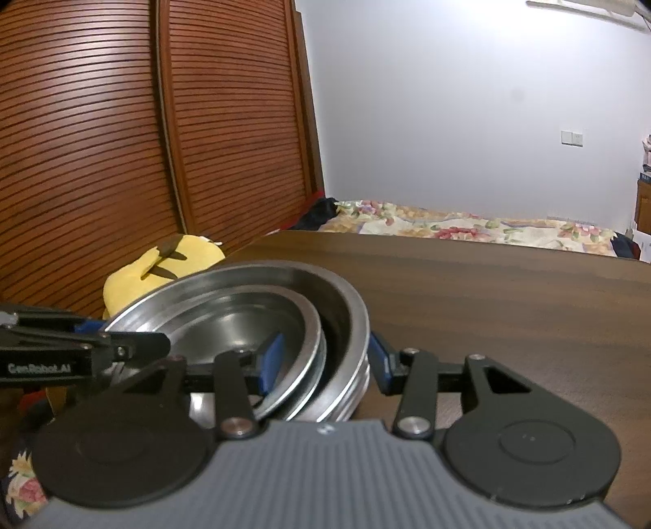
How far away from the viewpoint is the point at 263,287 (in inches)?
8.10

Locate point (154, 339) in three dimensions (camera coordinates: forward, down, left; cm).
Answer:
(16.8, 4.7, 11.2)

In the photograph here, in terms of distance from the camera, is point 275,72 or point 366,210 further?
point 366,210

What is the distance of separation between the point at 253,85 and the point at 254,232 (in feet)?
1.959

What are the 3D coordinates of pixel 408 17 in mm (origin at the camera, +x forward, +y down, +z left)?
(1519, -1754, -571)

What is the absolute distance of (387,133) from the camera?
6.626ft

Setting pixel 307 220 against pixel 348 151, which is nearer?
pixel 307 220

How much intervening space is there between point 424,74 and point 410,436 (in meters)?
2.222

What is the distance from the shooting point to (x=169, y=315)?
20.0cm

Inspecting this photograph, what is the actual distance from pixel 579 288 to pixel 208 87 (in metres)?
1.094

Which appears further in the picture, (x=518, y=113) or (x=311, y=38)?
(x=311, y=38)

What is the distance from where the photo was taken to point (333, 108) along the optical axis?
213.0cm

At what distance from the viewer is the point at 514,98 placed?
4.772ft

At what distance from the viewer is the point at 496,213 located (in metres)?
1.852

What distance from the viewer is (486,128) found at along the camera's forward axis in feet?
5.421

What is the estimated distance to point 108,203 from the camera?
0.650 m

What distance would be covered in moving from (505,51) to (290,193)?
5.628 feet

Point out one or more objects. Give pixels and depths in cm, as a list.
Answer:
- inner bowl (244,318): 21.1 cm
